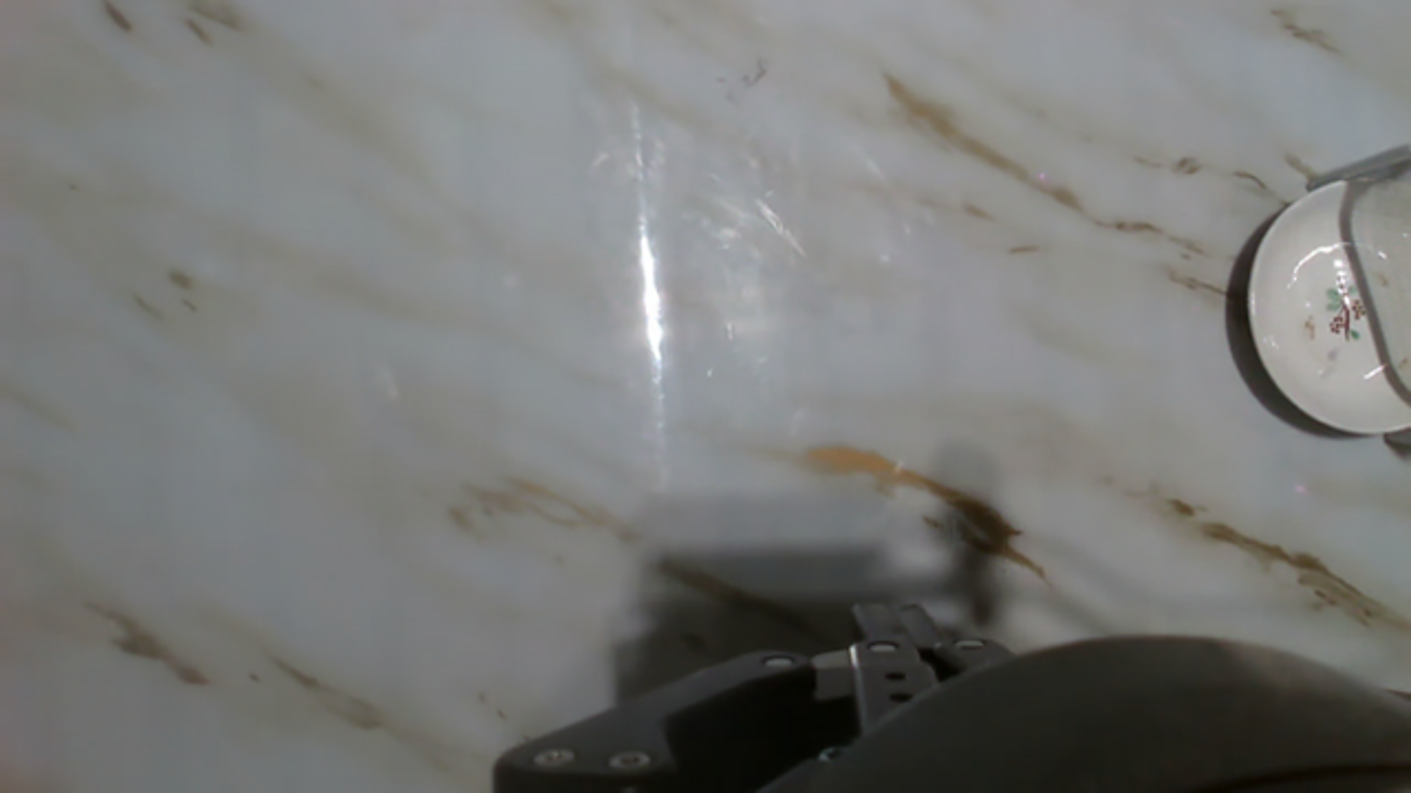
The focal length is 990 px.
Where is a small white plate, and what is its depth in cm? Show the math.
Pixel: (1310, 322)
Endpoints: (1285, 211), (1349, 431)
Apparent size = √((1349 - 1285)² + (431 - 211)²) = 229 px
Real size ≈ 9.2 cm
Depth = focal length × real size / apparent size = 990 × 9.2 / 229 = 39.8 cm
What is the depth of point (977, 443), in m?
0.41
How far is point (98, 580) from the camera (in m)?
0.40
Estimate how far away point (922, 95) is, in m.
0.41
